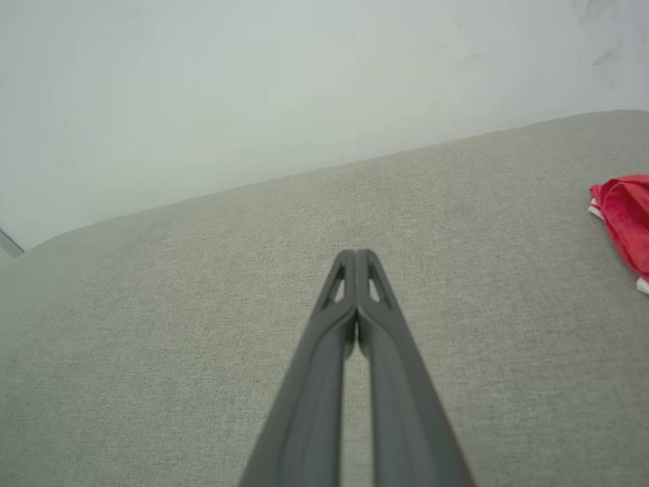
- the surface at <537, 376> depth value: 0.177 m
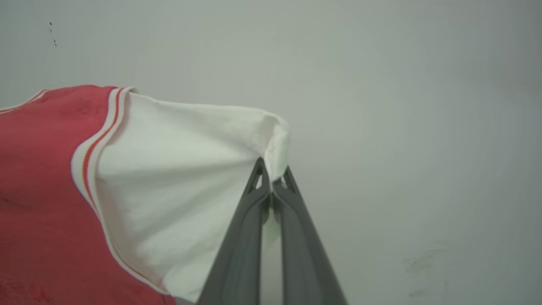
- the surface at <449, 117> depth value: 0.351 m
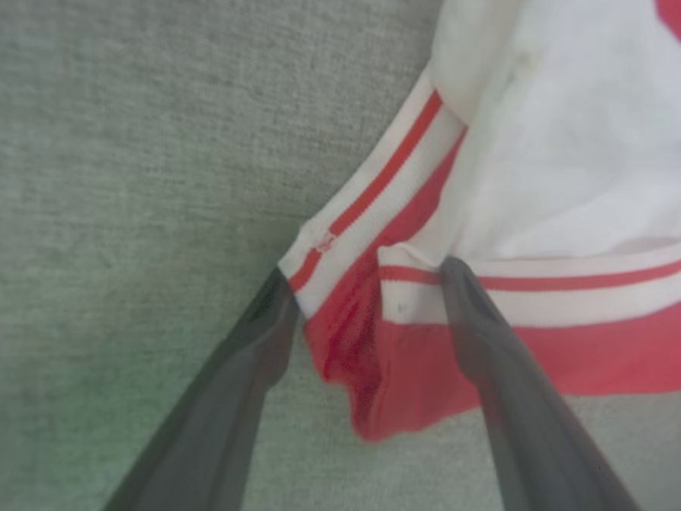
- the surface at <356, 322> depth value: 0.100 m
